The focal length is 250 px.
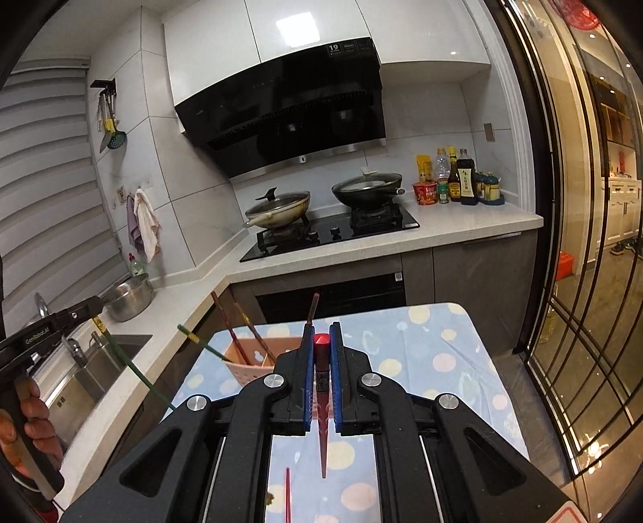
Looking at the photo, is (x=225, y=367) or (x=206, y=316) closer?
(x=225, y=367)

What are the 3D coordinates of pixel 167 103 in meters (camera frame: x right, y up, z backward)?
(-0.719, 0.768, -0.784)

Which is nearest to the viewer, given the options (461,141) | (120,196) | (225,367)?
(225,367)

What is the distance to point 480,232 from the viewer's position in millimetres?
765

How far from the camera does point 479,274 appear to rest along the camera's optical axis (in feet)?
2.794

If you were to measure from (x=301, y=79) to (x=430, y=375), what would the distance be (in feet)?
3.500

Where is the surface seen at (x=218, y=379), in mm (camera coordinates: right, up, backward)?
(-246, -254, -505)

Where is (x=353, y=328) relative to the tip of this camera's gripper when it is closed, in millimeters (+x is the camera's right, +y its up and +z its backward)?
(68, -99, -436)

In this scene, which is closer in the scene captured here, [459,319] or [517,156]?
[459,319]

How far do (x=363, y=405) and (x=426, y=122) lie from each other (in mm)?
1459

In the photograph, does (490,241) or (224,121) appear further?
(224,121)

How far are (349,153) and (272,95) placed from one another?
54.7 centimetres

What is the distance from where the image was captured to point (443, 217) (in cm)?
94.6

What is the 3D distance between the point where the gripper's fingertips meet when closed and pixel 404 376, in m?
0.360

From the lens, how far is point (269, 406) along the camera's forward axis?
0.219ft

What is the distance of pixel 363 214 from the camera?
3.568ft

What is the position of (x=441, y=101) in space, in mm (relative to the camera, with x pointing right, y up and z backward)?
(660, 937, -1038)

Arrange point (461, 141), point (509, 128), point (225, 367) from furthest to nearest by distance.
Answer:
point (461, 141) → point (509, 128) → point (225, 367)

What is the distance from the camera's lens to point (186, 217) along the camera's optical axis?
0.939 m

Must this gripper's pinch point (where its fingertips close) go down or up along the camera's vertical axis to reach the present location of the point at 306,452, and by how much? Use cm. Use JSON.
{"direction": "down", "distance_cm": 25.3}

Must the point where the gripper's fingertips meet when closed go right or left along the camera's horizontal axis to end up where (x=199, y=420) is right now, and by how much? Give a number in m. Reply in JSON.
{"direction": "left", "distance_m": 0.036}

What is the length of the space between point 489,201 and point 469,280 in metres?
0.423

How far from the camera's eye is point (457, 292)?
89.7 cm

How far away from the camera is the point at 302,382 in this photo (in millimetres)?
78

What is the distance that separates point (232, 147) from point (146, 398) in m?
1.172

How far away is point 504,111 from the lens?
27.03 inches

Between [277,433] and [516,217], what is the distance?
3.528 ft
